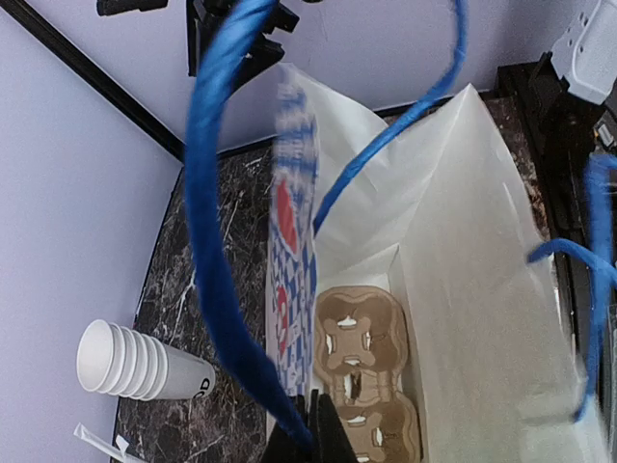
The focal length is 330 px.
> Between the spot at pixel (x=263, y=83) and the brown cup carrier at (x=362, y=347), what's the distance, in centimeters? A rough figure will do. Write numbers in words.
Forty-nine centimetres.
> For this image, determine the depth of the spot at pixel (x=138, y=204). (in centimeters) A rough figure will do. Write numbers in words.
Sixty-seven centimetres.
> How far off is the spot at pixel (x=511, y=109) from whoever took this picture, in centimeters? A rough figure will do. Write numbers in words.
Forty-one centimetres.
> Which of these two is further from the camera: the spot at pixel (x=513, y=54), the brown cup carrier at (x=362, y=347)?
The spot at pixel (x=513, y=54).
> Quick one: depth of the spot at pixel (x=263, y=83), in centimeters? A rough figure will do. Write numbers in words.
Fifty-eight centimetres.
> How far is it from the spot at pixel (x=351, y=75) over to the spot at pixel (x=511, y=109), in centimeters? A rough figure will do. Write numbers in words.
Twenty-eight centimetres.
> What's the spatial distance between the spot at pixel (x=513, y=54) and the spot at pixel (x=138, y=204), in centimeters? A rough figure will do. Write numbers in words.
Eighty centimetres.
